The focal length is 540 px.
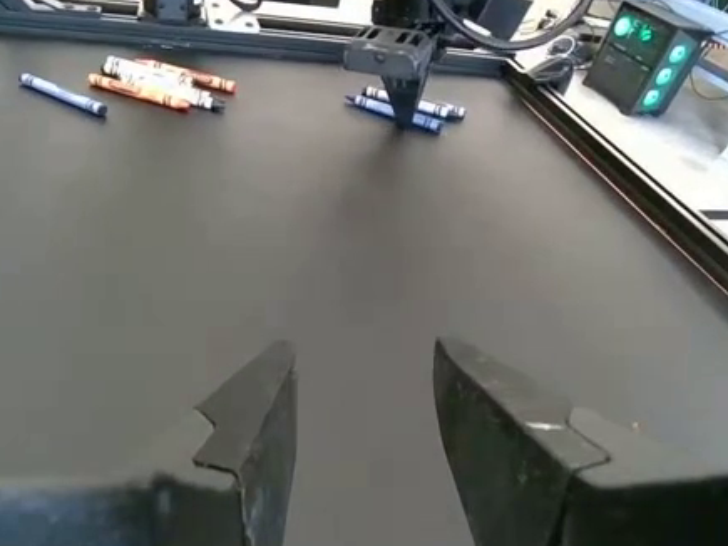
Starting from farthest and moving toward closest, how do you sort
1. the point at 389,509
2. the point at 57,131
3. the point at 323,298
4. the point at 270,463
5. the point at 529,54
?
1. the point at 529,54
2. the point at 57,131
3. the point at 323,298
4. the point at 389,509
5. the point at 270,463

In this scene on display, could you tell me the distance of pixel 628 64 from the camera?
10.103 ft

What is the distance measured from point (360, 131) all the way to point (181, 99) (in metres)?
0.149

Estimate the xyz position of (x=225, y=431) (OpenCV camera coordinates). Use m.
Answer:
(-0.019, 0.021, 0.071)

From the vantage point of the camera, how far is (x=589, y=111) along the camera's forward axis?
3.016 meters

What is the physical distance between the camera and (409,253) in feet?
1.130

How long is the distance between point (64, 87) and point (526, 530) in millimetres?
467

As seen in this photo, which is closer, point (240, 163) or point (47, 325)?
point (47, 325)

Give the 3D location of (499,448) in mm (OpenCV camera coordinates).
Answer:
(19, 24, 78)

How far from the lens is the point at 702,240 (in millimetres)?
411

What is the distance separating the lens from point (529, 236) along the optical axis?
0.390 m

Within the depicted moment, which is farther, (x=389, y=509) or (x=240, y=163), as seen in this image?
(x=240, y=163)

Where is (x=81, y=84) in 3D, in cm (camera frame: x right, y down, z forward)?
(-23.2, -15.4, 42.4)

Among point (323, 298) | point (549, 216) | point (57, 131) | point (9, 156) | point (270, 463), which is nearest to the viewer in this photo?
point (270, 463)

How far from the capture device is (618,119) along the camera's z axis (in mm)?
3013

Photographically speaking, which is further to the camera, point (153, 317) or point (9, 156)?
point (9, 156)

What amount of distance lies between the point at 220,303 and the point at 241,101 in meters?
0.247

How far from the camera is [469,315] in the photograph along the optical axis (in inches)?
12.31

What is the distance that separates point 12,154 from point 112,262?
130 millimetres

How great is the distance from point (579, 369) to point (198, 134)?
0.994ft

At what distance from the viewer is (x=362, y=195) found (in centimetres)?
38.4

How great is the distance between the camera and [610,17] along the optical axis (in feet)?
11.582

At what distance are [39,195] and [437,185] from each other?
27.3 cm
